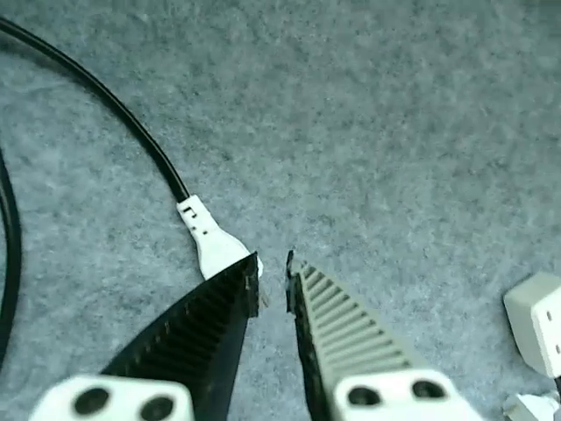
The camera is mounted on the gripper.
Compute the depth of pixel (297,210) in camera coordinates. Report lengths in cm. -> approximately 18.2 centimetres
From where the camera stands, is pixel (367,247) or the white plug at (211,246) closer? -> the white plug at (211,246)
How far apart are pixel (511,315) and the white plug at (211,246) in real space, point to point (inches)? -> approximately 6.9 inches
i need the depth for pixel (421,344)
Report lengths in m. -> approximately 0.213 metres
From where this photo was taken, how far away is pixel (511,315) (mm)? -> approximately 225 millimetres
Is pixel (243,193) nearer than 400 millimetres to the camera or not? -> yes
